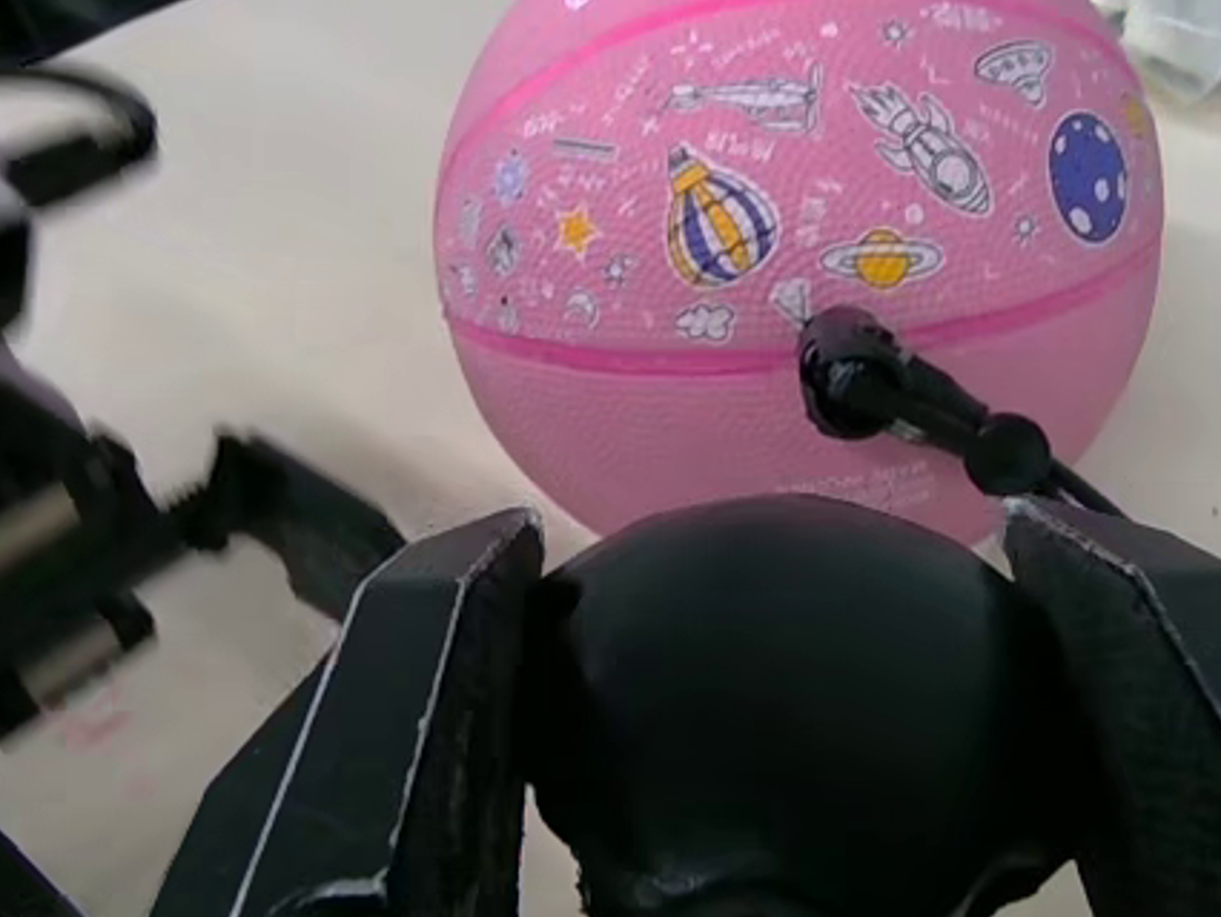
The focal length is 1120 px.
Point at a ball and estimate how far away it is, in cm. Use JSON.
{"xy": [792, 93], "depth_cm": 22.0}
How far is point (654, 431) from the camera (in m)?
0.241
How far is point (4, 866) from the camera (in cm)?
18.0
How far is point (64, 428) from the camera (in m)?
0.219
